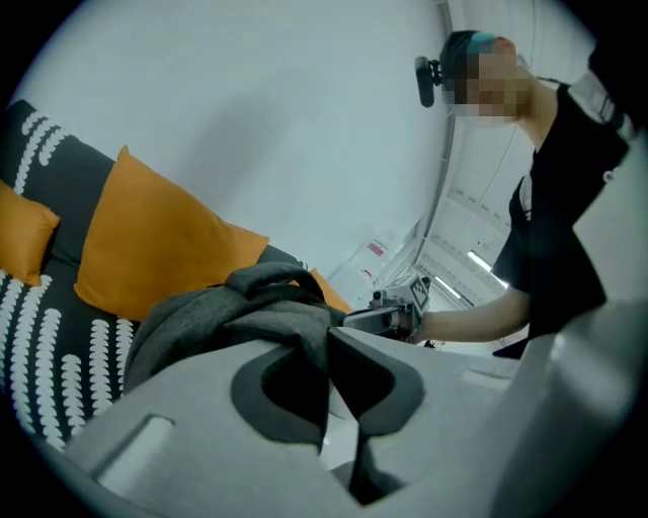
Depth check: which is nearer the camera, pixel [243, 261] or pixel [285, 251]?
pixel [243, 261]
Depth check: which is nearer the camera, pixel [423, 301] or pixel [295, 169]?
pixel [423, 301]
Depth check: which is nearer the camera, pixel [443, 213] or pixel [428, 160]?
pixel [428, 160]
How far off is pixel [464, 260] from whoever took this picture, in inches?
116.5 inches
Estimate, in the real 3D scene, the distance from pixel [428, 160] to pixel [285, 251]. (Unit: inches)
67.6 inches
